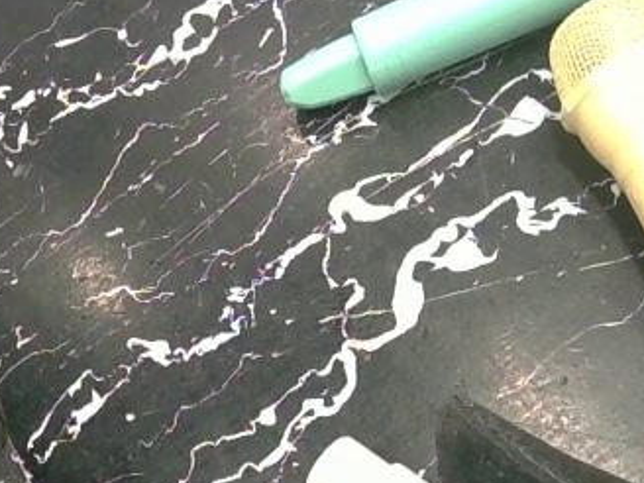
closer to camera (the point at x=140, y=97 vs the point at x=207, y=462): the point at x=207, y=462
the point at x=605, y=214 range from camera: 30.0 centimetres
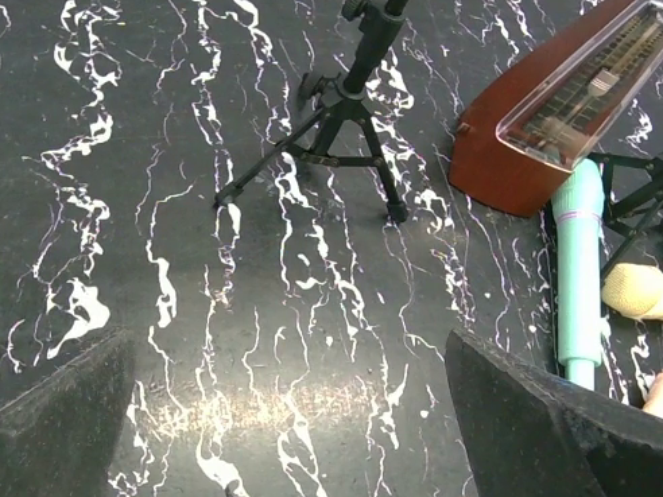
closer to camera (the point at x=404, y=418 vs the point at x=648, y=371): the point at x=404, y=418
the point at x=244, y=346 range from camera: 37.4 centimetres
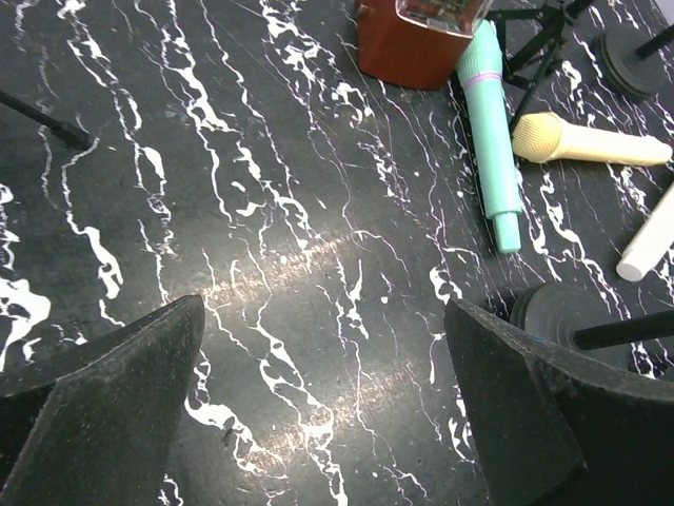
closer to camera (the point at x=549, y=245 vs the point at x=242, y=396): the point at x=242, y=396
the point at x=579, y=332 range from camera: 33.6 centimetres
